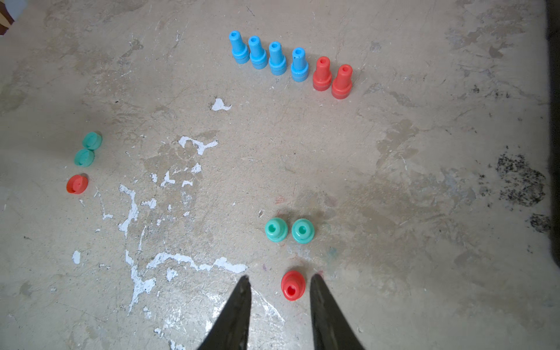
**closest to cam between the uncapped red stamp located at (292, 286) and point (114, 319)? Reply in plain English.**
Going with the uncapped red stamp located at (292, 286).

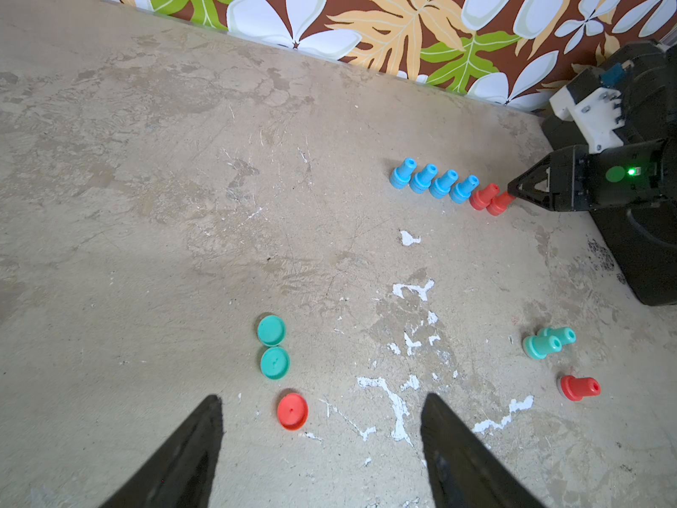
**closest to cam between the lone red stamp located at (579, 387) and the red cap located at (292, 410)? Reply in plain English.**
Going with the red cap.

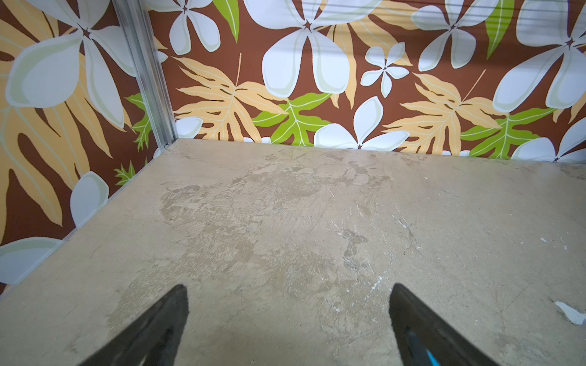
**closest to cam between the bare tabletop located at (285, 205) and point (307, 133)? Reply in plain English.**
Going with the bare tabletop located at (285, 205).

